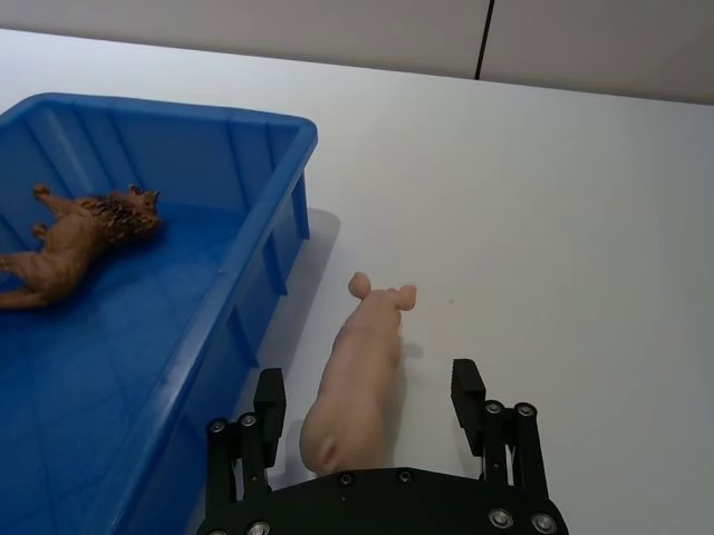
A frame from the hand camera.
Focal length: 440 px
### Is the spot at pixel [398, 106] or the spot at pixel [447, 322] the nearer one? Format: JSON
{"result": "spot at pixel [447, 322]"}

### Guess how far the spot at pixel [229, 330] is from the lens. Report lengths in centimetres. Format: JSON
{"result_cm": 17.9}

### Looking at this photo, is the spot at pixel [150, 461] farther from the camera than the spot at pixel [83, 100]? Format: JSON
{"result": false}

### What's the 3D distance the spot at pixel [83, 100] to the spot at pixel [150, 461] in centimetres? Format: JSON
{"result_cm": 22.9}

### Distance from camera: which is greater, the spot at pixel [141, 494] or the spot at pixel [225, 411]? Format: JSON
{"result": "spot at pixel [225, 411]"}

